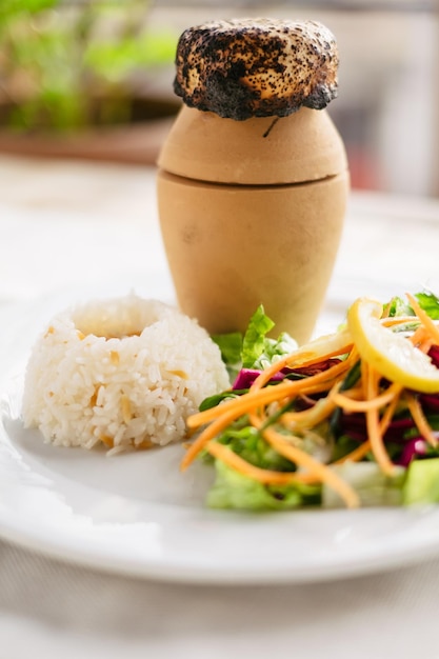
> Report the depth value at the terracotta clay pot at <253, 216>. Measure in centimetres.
66.9 centimetres
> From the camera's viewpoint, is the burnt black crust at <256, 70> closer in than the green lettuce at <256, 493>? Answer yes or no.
No
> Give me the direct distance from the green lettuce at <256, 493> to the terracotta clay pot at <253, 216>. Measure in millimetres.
182 millimetres
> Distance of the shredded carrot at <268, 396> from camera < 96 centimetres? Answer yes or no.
Yes
